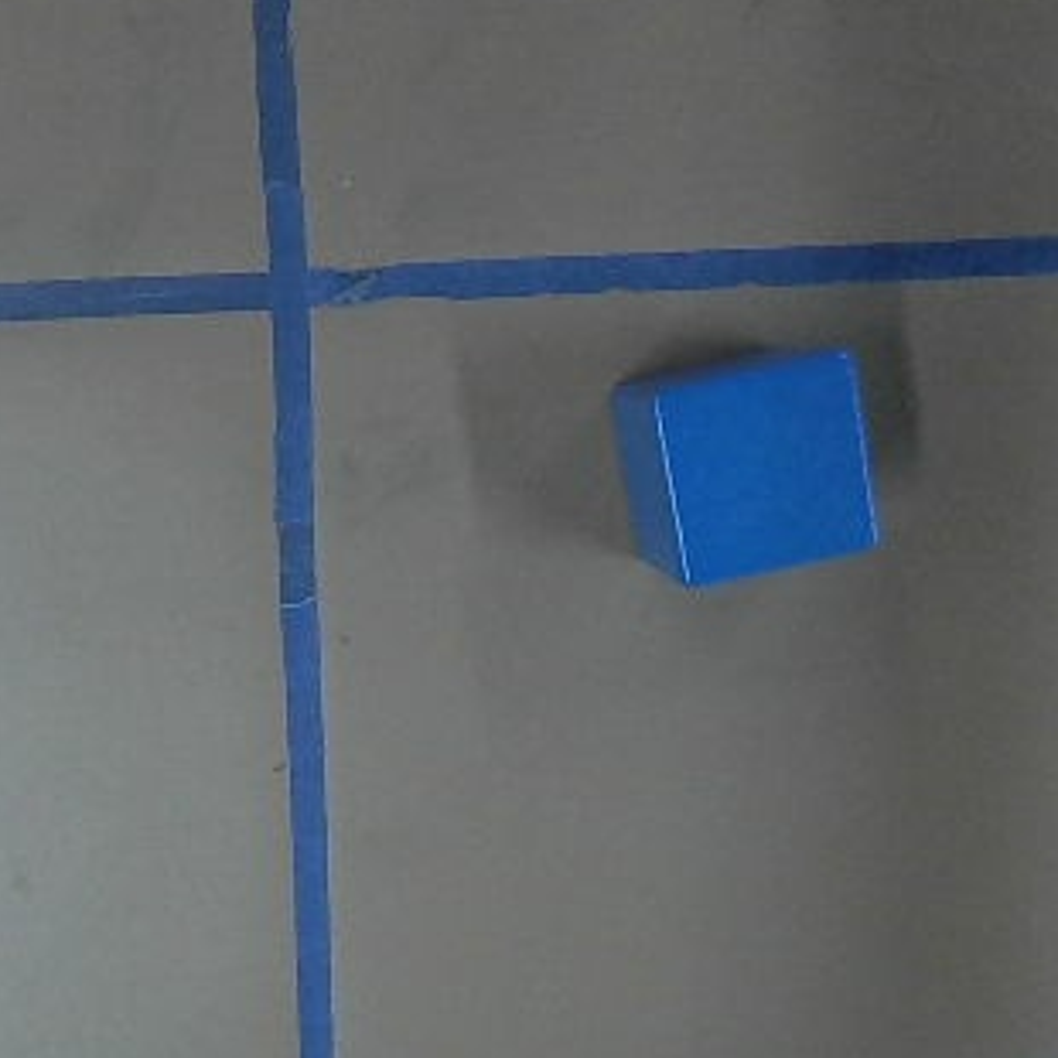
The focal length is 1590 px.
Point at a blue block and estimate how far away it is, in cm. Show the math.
Location: (745, 455)
Edges: (630, 491), (865, 445)
Apparent span = sqrt((865 - 630)**2 + (491 - 445)**2) = 239 px
True span ~ 5.8 cm
Depth = focal length * true span / apparent span = 1590 * 5.8 / 239 = 38.6 cm
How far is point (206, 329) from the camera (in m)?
0.421
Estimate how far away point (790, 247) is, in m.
0.420
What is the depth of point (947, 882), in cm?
46.0
